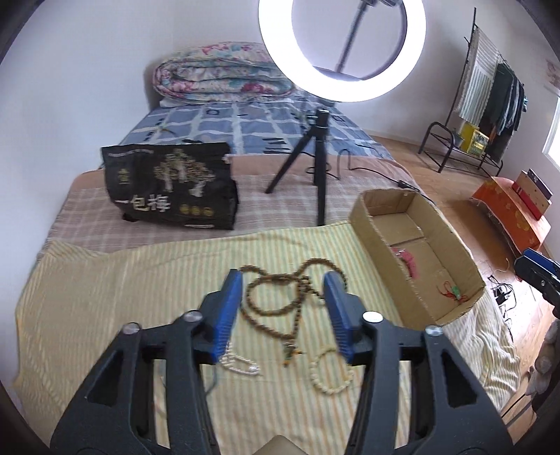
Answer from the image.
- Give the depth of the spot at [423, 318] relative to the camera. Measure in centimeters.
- approx. 20.9 centimeters
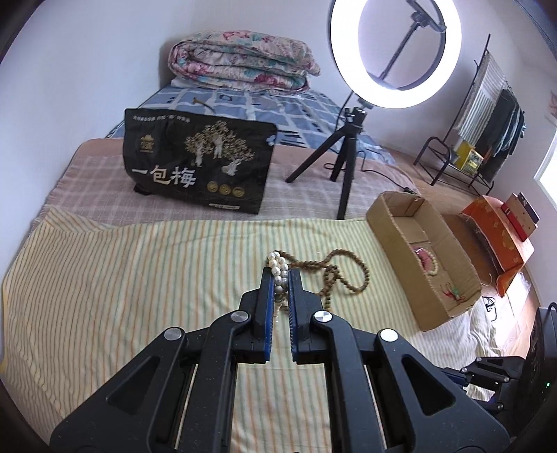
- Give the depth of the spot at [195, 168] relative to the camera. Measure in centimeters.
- approx. 28.9 centimeters
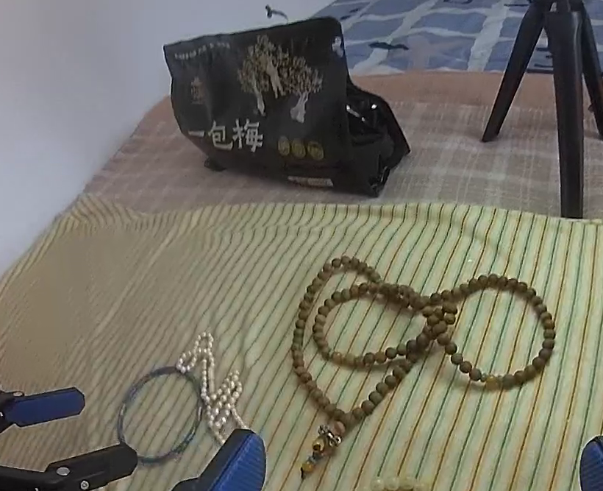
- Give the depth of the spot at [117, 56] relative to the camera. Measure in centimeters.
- approx. 61.1 centimeters
